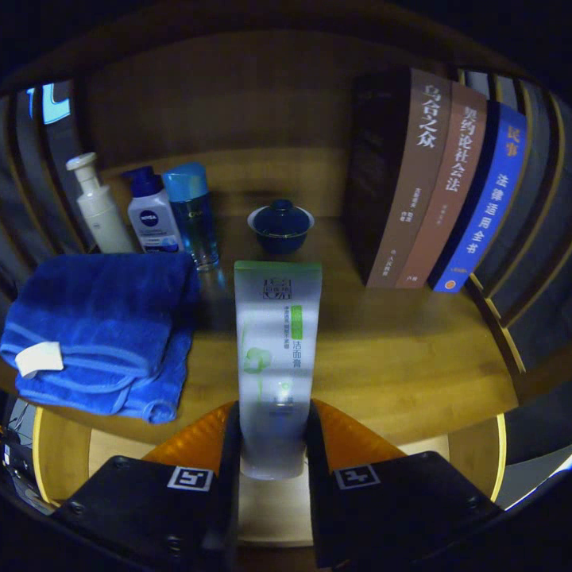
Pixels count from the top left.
Please identify which of the white tube seen at (278, 287) and the dark blue cap seen at (147, 185) is nearest the camera. the white tube
Could a parallel gripper set to 20 mm close around the white tube seen at (278, 287)? no
